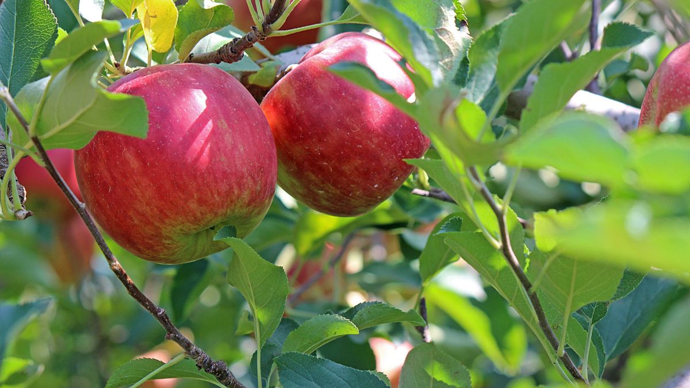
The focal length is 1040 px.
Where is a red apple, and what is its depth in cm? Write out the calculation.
Location: (180, 165)
Opposite edges: (118, 243), (242, 87)
Size in the image = sqrt((242 - 118)^2 + (243 - 87)^2) = 199 px
Physical size ≈ 8.2 cm
Depth = focal length * physical size / size in the image = 1040 * 8.2 / 199 = 42.9 cm
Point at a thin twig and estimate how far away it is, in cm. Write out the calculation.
Location: (521, 274)
Opposite edges: (473, 166), (579, 380)
Size in the image = sqrt((579 - 473)^2 + (380 - 166)^2) = 239 px
Physical size ≈ 8.4 cm
Depth = focal length * physical size / size in the image = 1040 * 8.4 / 239 = 36.6 cm
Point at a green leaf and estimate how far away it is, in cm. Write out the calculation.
Location: (78, 107)
Opposite edges: (7, 117), (145, 105)
Size in the image = sqrt((145 - 7)^2 + (117 - 105)^2) = 139 px
Physical size ≈ 5.0 cm
Depth = focal length * physical size / size in the image = 1040 * 5.0 / 139 = 37.4 cm
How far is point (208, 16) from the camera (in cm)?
45.7
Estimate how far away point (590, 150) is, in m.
0.263
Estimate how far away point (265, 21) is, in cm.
44.7
